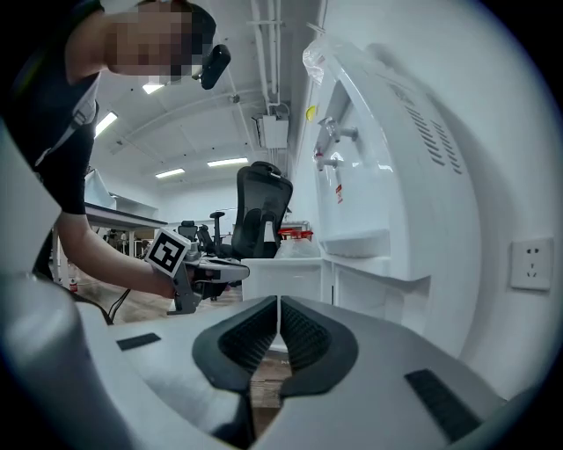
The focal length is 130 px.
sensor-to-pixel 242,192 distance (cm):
87
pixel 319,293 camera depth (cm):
38
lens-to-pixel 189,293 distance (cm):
20
